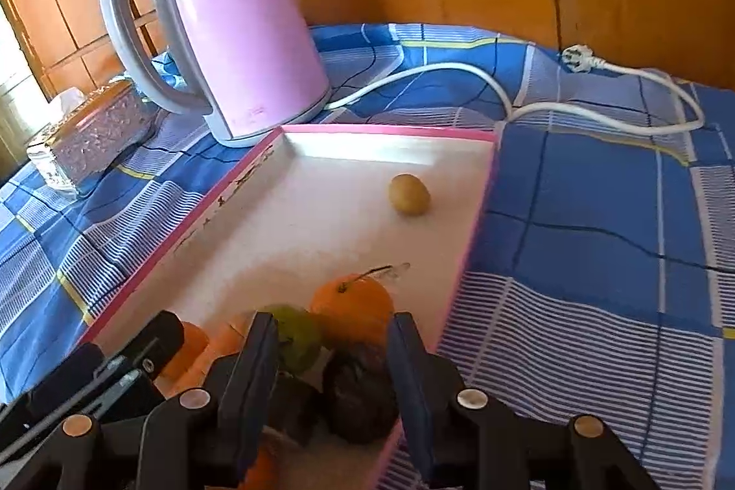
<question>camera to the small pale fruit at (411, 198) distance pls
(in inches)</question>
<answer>Its depth is about 9.7 inches.</answer>
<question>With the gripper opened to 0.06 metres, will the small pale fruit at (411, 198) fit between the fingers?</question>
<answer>yes</answer>
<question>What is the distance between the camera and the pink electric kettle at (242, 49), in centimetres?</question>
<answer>The camera is 34.0 centimetres from the pink electric kettle at (242, 49).</answer>
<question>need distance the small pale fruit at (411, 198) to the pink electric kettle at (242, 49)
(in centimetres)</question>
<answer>Approximately 21.6 centimetres.</answer>
